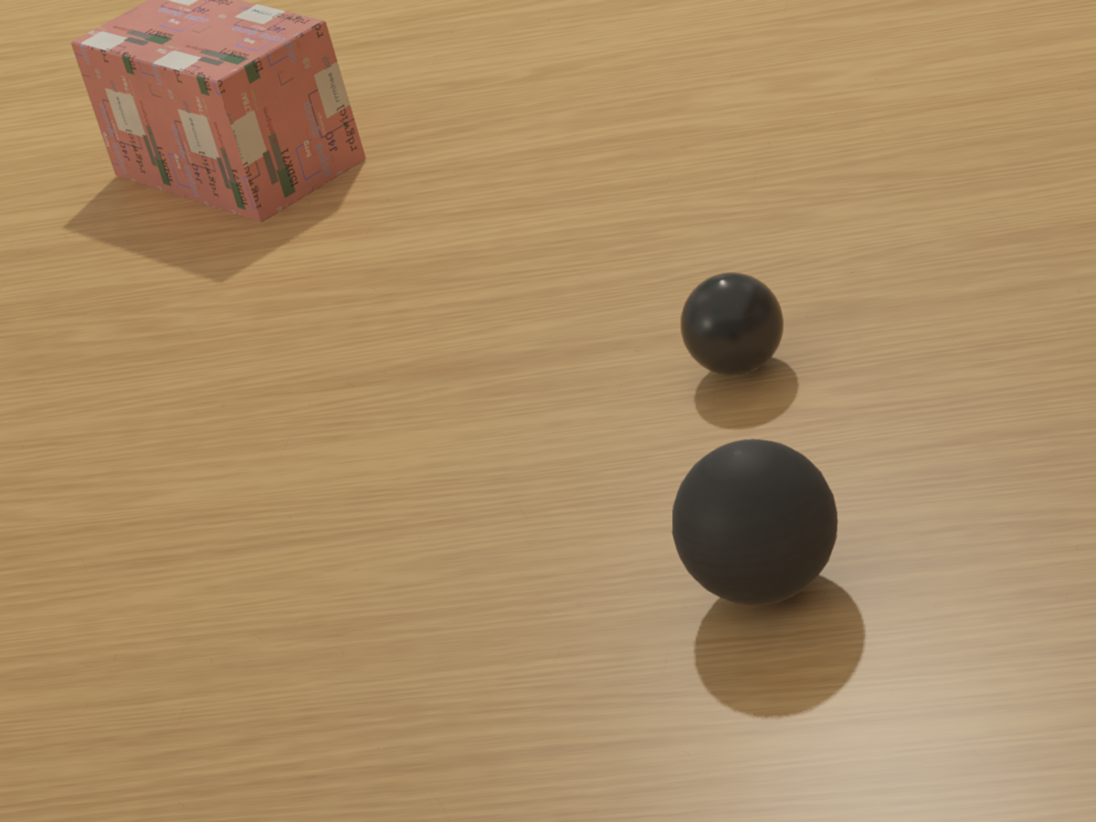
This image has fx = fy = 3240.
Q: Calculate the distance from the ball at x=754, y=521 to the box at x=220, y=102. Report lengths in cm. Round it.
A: 46
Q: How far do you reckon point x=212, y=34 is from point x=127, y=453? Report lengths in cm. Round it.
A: 26
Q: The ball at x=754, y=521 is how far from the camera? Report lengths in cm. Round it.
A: 108
